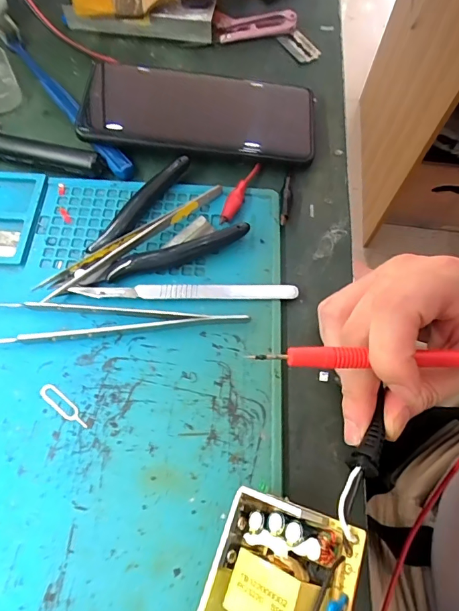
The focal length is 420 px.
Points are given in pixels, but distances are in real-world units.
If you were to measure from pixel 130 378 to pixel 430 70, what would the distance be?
38.99 inches

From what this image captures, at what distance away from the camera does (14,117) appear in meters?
0.314

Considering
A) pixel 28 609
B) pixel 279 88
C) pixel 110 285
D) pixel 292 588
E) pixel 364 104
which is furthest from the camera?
pixel 364 104

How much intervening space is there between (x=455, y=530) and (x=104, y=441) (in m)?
0.295

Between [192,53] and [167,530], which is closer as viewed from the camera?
[167,530]

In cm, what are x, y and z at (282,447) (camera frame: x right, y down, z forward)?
(2.8, 7.6, 22.5)

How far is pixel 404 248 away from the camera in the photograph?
1.220 m

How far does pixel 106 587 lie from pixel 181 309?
141 mm

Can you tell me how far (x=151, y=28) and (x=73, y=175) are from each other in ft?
0.517

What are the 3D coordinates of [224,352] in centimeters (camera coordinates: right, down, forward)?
(-0.3, 2.7, 24.4)

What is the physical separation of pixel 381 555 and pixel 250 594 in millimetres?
311

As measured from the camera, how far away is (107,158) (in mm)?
289

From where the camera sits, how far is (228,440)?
8.87 inches

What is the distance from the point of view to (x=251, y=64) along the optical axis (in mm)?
344

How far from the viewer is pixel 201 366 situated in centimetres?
24.0

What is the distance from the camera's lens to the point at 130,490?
21.5 centimetres

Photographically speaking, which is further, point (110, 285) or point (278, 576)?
point (110, 285)

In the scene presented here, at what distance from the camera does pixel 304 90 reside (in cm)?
31.8

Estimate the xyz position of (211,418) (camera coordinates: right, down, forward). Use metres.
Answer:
(-0.010, 0.061, 0.229)

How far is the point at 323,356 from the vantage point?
7.31 inches

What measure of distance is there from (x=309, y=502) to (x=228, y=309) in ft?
0.371

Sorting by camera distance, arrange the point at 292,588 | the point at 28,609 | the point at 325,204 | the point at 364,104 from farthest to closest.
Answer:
1. the point at 364,104
2. the point at 325,204
3. the point at 28,609
4. the point at 292,588
